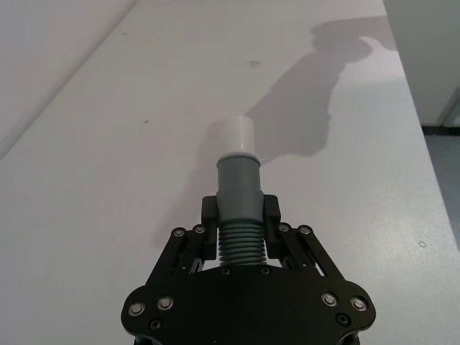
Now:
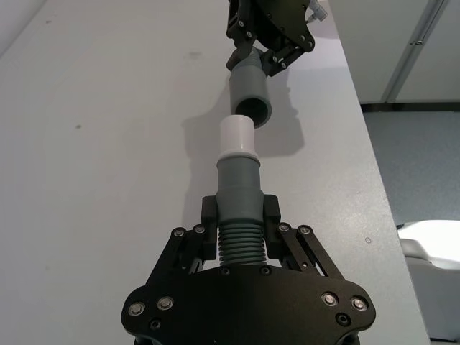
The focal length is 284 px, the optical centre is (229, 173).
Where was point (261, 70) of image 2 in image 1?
moved
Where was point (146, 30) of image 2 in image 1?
[208, 41]
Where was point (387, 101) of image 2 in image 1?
[444, 125]
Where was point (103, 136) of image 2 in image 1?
[165, 132]
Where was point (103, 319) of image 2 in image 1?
hidden
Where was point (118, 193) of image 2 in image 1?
[176, 183]
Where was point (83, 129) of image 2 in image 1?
[148, 124]
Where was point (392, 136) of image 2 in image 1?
[447, 162]
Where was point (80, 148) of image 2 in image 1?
[144, 141]
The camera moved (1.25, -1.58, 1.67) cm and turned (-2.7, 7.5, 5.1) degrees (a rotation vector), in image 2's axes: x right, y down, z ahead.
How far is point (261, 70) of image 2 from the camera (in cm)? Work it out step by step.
Same point in image 1: it moved, so can't triangulate
Depth by eye ≈ 23.4 cm
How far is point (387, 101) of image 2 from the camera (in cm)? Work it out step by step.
Same point in image 1: (444, 125)
Lens distortion: small
With the camera's turn undone = (444, 125) rotated by (2.7, -7.5, -5.1) degrees = (387, 100)
Parallax in y = 100 − 101 = -1 px, too small to triangulate
Depth by eye ≈ 158.6 cm
